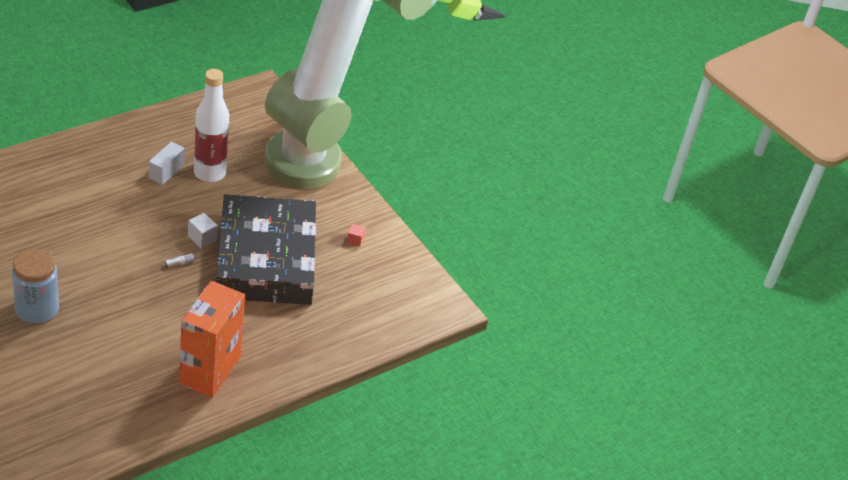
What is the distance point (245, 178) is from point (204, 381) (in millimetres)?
526

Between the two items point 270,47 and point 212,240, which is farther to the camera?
point 270,47

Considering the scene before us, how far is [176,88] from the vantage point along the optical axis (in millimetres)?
4141

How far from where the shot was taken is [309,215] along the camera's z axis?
8.694 feet

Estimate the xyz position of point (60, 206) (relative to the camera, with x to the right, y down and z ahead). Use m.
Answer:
(-0.652, -0.060, 2.657)

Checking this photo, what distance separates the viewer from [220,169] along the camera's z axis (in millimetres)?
2745

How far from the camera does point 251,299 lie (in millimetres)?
2554

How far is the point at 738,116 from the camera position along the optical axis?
4.397 metres

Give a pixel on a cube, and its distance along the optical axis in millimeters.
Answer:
(356,235), 2671 millimeters

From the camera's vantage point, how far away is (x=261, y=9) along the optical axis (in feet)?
14.614

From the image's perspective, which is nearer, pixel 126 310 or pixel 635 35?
pixel 126 310

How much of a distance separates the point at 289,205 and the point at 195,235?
176mm

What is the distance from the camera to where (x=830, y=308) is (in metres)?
3.866

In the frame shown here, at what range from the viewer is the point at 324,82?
8.710 ft

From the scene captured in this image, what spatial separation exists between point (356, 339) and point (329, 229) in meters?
0.268

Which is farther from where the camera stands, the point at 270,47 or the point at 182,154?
the point at 270,47

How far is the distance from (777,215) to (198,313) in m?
2.236

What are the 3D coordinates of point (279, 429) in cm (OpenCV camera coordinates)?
(-32.6, 42.8, 334.5)
